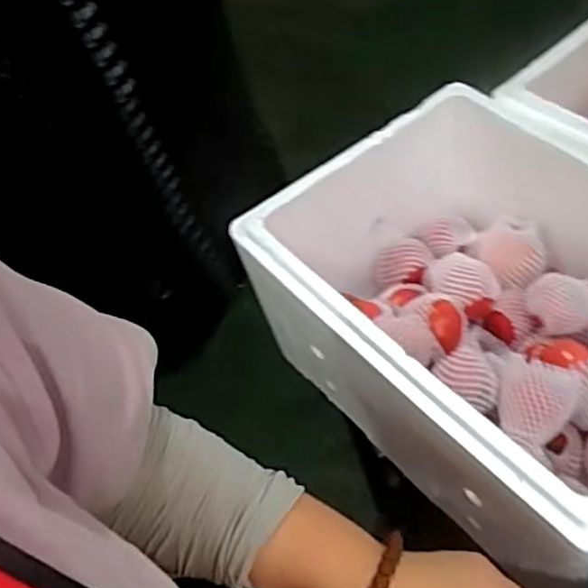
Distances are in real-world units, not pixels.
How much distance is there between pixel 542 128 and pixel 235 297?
3.862 ft

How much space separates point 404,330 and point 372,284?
0.583 ft

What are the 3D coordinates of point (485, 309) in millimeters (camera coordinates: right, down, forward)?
(232, 19, 777)

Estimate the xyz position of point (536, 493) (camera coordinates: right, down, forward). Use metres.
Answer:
(0.193, 0.159, 0.501)

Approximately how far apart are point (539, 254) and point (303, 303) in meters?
0.313

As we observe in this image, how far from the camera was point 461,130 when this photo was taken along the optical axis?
2.588ft

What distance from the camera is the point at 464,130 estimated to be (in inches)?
31.02

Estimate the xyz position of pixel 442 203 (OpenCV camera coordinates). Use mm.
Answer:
(198, -119, 869)

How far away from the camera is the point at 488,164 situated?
0.788 meters

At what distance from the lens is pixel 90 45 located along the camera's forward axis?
1207mm

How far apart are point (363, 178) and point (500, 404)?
315mm

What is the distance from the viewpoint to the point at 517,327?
790 millimetres

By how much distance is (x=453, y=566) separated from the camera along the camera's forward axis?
402 millimetres

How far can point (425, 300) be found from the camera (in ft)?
2.574

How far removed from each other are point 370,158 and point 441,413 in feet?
1.195

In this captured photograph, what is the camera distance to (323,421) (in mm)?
1396

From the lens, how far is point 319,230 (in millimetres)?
798
